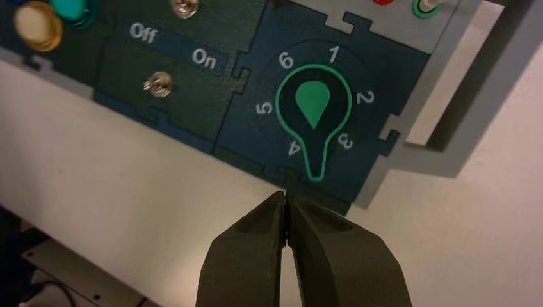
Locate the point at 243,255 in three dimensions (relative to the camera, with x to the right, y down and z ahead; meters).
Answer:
(-0.007, 0.028, 0.075)

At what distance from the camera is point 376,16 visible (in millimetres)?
153

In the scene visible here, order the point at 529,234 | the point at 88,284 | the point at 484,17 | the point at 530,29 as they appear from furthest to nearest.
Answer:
the point at 88,284 → the point at 529,234 → the point at 484,17 → the point at 530,29

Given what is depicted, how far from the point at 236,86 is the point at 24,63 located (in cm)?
16.6

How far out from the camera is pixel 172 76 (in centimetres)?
18.2

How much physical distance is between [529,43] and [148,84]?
22.2 centimetres

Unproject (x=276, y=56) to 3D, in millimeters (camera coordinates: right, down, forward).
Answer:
(5, -61, 167)

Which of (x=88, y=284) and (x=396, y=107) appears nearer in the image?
(x=396, y=107)

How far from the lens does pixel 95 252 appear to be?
0.340 meters

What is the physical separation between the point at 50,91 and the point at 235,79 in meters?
0.257

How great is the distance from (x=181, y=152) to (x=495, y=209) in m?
0.298

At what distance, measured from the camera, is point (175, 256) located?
0.317 m

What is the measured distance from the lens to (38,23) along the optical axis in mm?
186

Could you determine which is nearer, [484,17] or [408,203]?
[484,17]

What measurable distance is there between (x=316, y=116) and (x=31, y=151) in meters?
0.358

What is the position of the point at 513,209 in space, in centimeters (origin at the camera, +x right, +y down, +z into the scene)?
(21.0, 4.7, 23.1)

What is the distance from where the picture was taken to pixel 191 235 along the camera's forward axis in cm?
30.7

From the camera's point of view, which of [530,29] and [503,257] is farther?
[503,257]

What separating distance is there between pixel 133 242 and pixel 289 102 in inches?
11.02

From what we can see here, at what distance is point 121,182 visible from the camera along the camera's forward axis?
0.310m

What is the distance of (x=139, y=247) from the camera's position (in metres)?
0.325

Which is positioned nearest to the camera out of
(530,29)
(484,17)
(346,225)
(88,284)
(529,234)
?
(346,225)

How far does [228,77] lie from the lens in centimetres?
17.5
